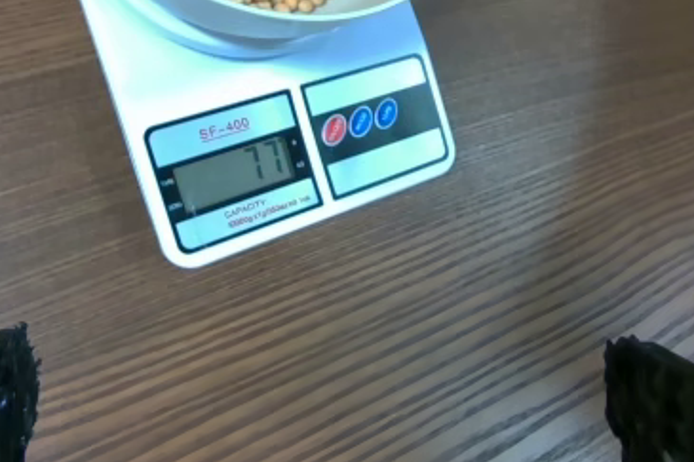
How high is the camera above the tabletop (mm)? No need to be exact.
roughly 283 millimeters
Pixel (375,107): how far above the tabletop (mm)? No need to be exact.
roughly 19 millimeters
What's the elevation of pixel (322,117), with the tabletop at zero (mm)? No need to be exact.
roughly 19 millimeters
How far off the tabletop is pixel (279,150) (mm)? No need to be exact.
roughly 18 millimeters
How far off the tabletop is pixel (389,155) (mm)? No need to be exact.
roughly 15 millimeters
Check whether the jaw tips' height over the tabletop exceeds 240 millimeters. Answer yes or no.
no
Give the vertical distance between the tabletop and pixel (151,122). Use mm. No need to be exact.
roughly 22 millimeters
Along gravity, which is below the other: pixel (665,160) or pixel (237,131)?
pixel (665,160)
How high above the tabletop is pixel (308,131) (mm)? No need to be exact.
roughly 19 millimeters
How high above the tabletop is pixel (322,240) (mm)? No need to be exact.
roughly 0 millimeters
